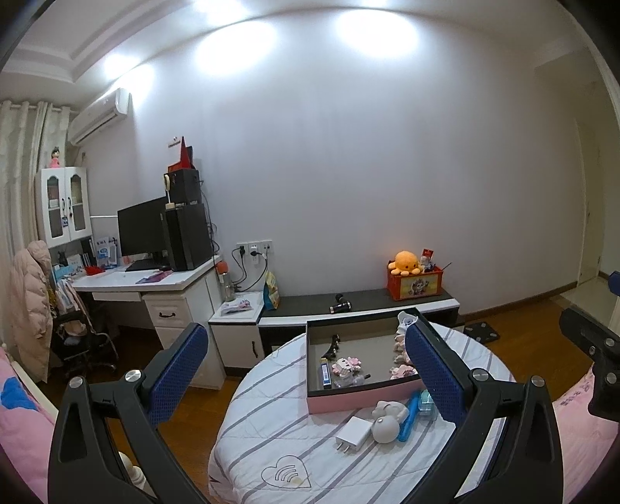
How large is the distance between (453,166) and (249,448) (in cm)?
176.6

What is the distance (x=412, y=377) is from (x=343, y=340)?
234 mm

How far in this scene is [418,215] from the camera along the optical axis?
142.1cm

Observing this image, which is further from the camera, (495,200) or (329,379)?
(495,200)

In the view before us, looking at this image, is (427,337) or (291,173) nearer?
(427,337)

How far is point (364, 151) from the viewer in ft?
4.426

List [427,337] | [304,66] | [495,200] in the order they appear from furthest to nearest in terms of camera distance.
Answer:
[495,200] > [304,66] > [427,337]

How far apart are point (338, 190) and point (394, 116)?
2.088 ft

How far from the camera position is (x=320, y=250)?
1.518 m

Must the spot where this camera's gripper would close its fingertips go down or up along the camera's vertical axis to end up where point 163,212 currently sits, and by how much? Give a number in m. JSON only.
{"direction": "up", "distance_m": 0.278}

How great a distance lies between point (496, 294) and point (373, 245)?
4.075 ft

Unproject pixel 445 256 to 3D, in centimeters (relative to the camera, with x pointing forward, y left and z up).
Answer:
(147.1, -99.0, -0.5)

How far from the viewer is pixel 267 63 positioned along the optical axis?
4.015 ft

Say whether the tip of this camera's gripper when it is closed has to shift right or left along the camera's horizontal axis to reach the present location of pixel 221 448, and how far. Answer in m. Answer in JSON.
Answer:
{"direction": "left", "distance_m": 0.133}

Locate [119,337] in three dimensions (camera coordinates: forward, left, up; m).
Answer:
(1.770, 1.858, -0.827)

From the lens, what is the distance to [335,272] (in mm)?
1546

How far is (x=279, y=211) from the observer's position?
4.836ft

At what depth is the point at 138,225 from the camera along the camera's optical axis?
4.535ft

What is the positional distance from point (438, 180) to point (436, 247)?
1.491 ft

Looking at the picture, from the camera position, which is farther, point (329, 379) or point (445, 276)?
point (445, 276)

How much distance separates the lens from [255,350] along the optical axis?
51.08 inches

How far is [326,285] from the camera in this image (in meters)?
1.572

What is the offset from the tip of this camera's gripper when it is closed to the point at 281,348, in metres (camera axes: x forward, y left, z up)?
(0.420, 0.054, -0.191)

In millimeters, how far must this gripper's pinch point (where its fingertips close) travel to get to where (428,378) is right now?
74

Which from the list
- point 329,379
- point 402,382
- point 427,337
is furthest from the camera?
point 329,379

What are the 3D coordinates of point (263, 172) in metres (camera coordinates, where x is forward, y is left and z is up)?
(1.420, 0.254, 0.519)

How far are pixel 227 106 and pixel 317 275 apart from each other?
4.264 ft
